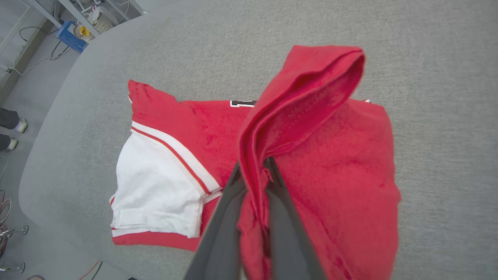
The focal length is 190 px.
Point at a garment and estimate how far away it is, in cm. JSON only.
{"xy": [324, 132], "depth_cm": 14.0}
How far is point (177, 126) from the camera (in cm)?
20.4
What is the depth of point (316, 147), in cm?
14.0
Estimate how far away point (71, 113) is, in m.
0.370
